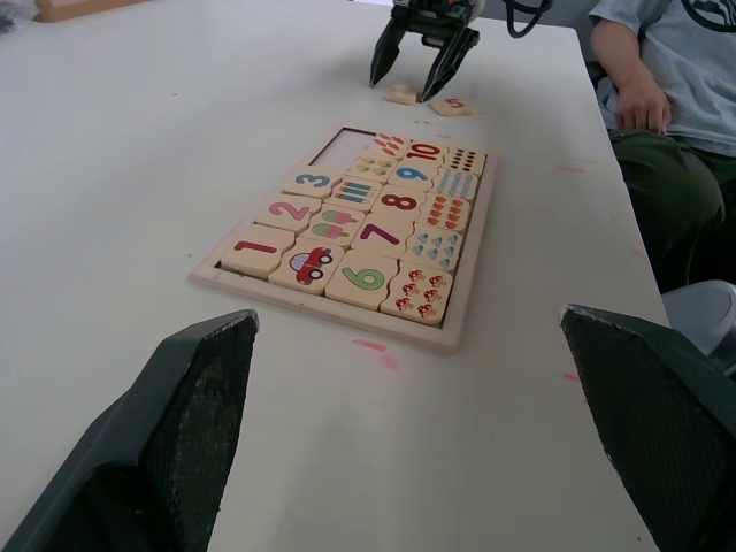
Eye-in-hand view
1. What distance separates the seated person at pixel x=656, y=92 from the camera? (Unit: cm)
Approximately 84.6 cm.
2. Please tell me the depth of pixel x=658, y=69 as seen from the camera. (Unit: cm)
I'd estimate 88.8 cm.
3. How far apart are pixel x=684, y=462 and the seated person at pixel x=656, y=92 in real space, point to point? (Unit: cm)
It comes to 100.0 cm.
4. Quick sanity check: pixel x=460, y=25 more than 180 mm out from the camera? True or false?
true
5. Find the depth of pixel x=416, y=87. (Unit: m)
0.441 m.
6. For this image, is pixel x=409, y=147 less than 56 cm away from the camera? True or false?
true
